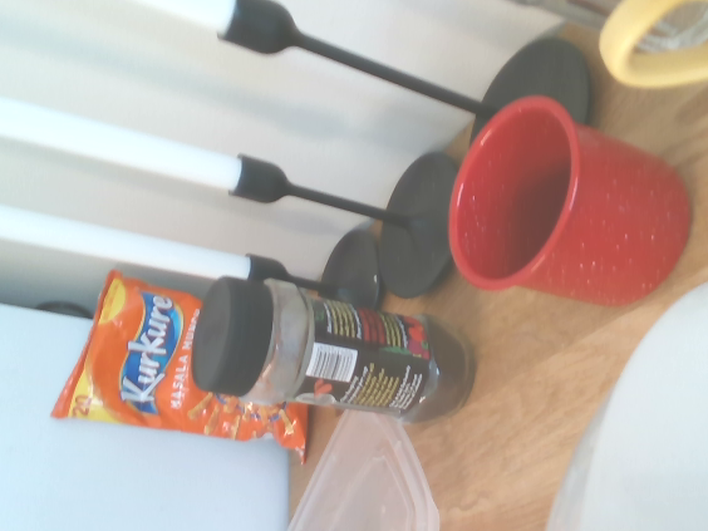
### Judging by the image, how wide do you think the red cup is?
about 6.9 centimetres

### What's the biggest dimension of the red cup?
about 10.4 centimetres

